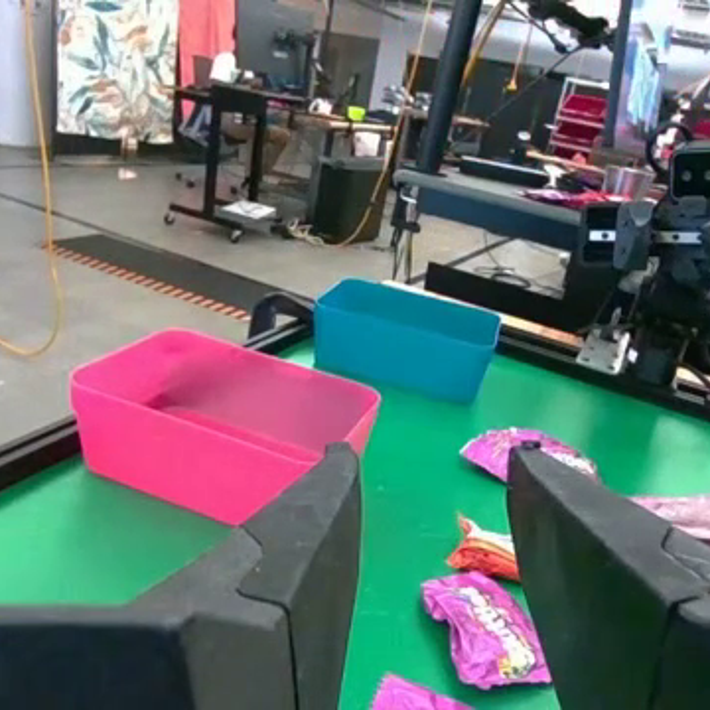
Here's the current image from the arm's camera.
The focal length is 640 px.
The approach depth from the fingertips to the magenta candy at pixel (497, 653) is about 16.5 cm.
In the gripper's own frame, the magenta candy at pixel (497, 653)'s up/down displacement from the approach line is 20.3 cm down.
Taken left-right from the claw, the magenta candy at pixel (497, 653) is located 5.2 cm right.
